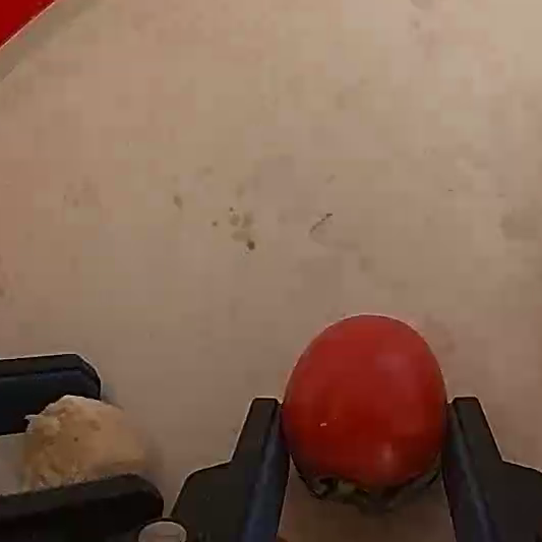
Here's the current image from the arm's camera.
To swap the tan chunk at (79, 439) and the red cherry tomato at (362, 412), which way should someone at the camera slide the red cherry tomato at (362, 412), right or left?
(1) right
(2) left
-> 2
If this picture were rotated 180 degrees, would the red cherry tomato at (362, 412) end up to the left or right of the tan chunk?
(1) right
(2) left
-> 2
